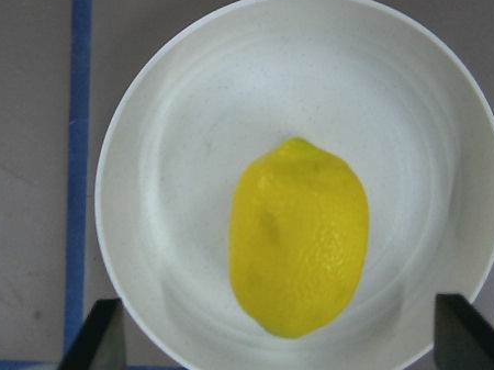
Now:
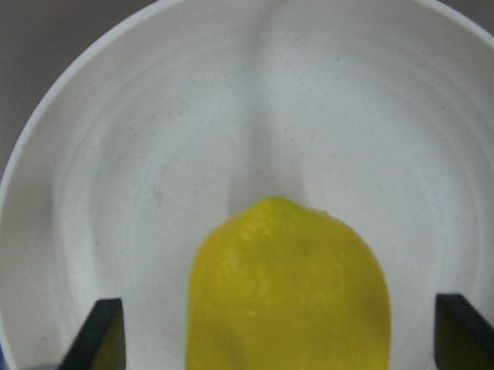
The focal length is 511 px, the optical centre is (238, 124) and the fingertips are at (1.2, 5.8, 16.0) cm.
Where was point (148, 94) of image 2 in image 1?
[205, 73]
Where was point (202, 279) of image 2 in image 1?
[248, 187]
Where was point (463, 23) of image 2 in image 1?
[422, 32]
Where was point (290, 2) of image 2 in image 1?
[307, 13]
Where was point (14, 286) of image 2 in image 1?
[109, 202]
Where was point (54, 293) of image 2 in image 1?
[131, 213]
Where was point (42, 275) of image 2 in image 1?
[125, 198]
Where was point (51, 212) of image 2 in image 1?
[133, 153]
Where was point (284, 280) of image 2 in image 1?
[303, 184]
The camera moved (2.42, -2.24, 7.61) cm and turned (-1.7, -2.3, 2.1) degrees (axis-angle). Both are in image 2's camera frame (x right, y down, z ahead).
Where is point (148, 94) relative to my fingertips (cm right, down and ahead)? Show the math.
In image 1: (205, 73)
Lens distortion: small
With the camera's turn undone = (205, 73) rotated by (1.7, 2.3, -2.1) degrees = (223, 59)
Shift in x = 223 - 148 = 75 px
Pixels from centre = 223 - 238 = -15 px
Depth = (focal length × move right - pixels from centre × move ahead) / shift = (511 × 2.42 - (-15) × 7.61) / 75 = (1236.62 - (-114.15)) / 75 = 1350.77 / 75 = 18.0 cm
Right of the camera = (x - centre x) × depth / focal length = (148 - 238) × 18.0 / 511 = -3.2 cm
Down from the camera = (y - centre y) × depth / focal length = (94 - 124) × 18.0 / 511 = -1.1 cm
From the fingertips = (right, down, depth) - fingertips = (-3.2, -1.1, 18.0) - (1.2, 5.8, 16.0) = (-4.4, -6.9, 2.0) cm
Between the fingers? no
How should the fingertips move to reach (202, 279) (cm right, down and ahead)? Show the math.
In image 1: (248, 187)
Lens distortion: small
With the camera's turn undone = (248, 187) rotated by (1.7, 2.3, -2.1) degrees = (271, 171)
Shift in y = 171 - 279 = -108 px
Pixels from centre = 171 - 124 = 47 px
Depth = (focal length × move down - pixels from centre × move ahead) / shift = (511 × (-2.24) - 47 × 7.61) / (-108) = (-1144.64 - 357.67) / (-108) = -1502.31 / (-108) = 13.9 cm
Right of the camera = (x - centre x) × depth / focal length = (202 - 238) × 13.9 / 511 = -1.0 cm
Down from the camera = (y - centre y) × depth / focal length = (279 - 124) × 13.9 / 511 = 4.2 cm
From the fingertips = (right, down, depth) - fingertips = (-1.0, 4.2, 13.9) - (1.2, 5.8, 16.0) = (-2.2, -1.6, -2.1) cm
Between the fingers? no
